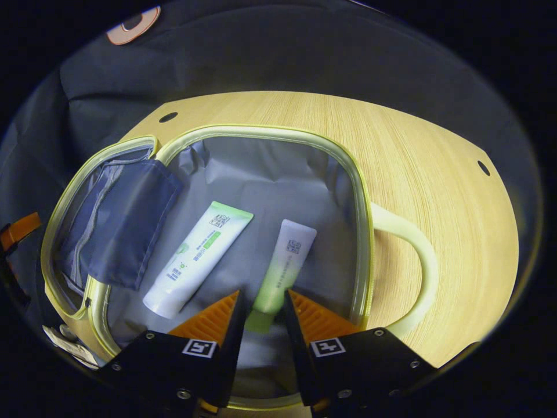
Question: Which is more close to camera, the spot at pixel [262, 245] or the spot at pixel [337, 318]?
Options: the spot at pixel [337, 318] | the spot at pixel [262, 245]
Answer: the spot at pixel [337, 318]

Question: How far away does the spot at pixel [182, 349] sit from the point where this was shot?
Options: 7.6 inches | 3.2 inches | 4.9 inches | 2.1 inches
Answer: 2.1 inches

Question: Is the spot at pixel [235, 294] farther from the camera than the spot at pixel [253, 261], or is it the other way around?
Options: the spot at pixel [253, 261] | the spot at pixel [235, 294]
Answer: the spot at pixel [253, 261]

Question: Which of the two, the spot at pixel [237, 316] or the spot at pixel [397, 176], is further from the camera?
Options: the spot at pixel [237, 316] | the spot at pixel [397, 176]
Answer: the spot at pixel [397, 176]

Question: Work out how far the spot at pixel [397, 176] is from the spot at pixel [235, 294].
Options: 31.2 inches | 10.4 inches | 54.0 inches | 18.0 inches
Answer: 10.4 inches

